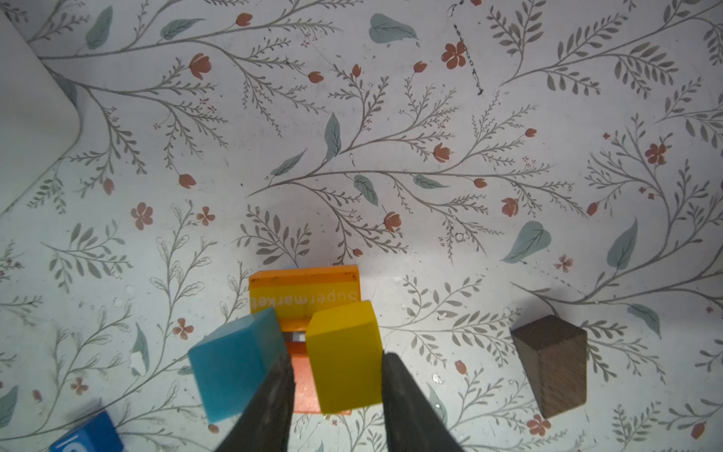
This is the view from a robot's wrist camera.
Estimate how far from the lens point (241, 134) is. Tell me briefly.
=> From the lens, point (241, 134) is about 17.4cm away.
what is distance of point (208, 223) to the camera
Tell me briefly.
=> Point (208, 223) lies at roughly 17.6cm from the camera.
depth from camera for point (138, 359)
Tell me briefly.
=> The distance from the camera to point (138, 359) is 18.0cm.
